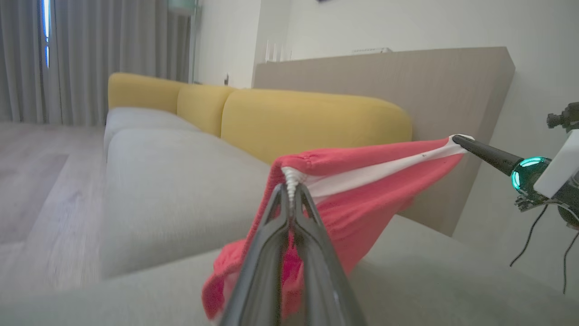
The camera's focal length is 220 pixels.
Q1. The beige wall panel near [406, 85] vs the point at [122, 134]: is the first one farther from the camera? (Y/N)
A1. N.

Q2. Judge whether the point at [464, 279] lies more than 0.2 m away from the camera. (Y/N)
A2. Y.

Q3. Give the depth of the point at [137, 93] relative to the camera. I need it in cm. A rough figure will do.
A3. 216 cm.

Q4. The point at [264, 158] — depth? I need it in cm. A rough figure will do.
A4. 107 cm.

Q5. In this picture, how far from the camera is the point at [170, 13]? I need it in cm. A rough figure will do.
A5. 280 cm.

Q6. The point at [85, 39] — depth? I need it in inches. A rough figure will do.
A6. 93 in.

